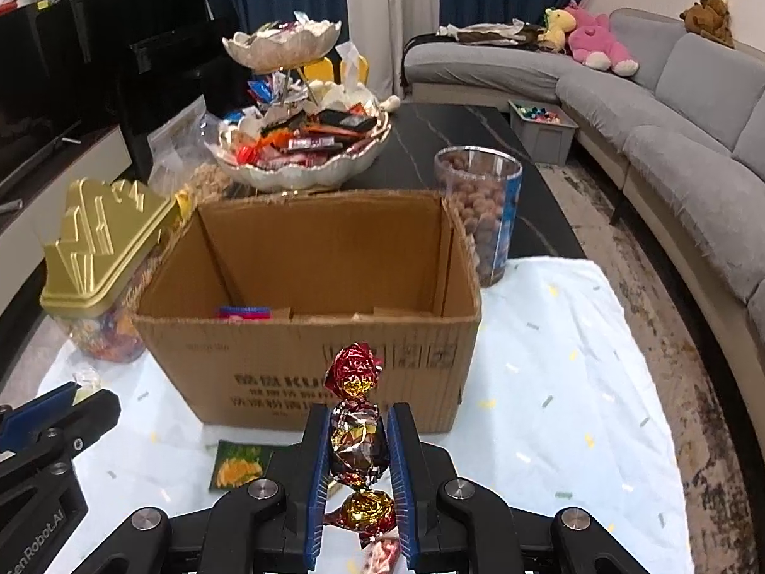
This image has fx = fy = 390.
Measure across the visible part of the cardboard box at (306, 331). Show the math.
Real size: about 19.3 cm
Opposite edges: (304, 423), (310, 195)
Size in the image = sqrt((310 - 304)^2 + (423 - 195)^2) = 228 px
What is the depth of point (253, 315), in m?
0.372
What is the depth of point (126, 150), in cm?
143.2
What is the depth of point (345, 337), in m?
0.226
